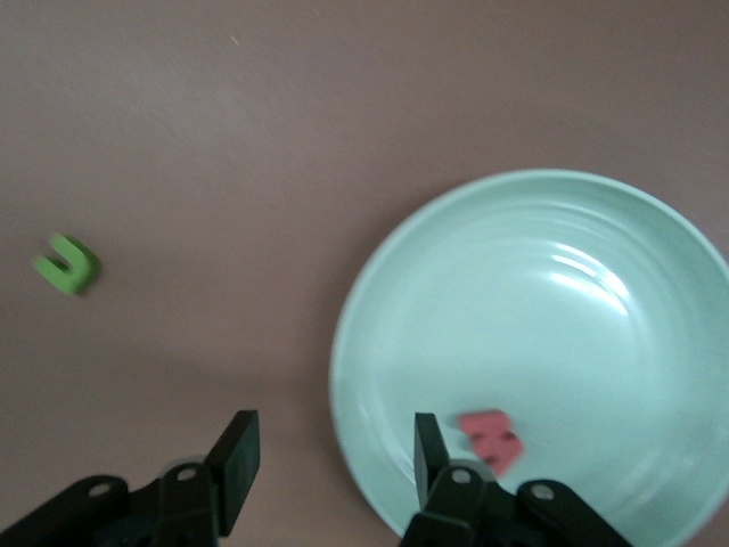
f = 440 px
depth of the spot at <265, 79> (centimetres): 22.4
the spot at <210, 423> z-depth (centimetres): 23.4
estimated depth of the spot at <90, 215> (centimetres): 22.9
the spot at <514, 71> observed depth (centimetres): 22.2
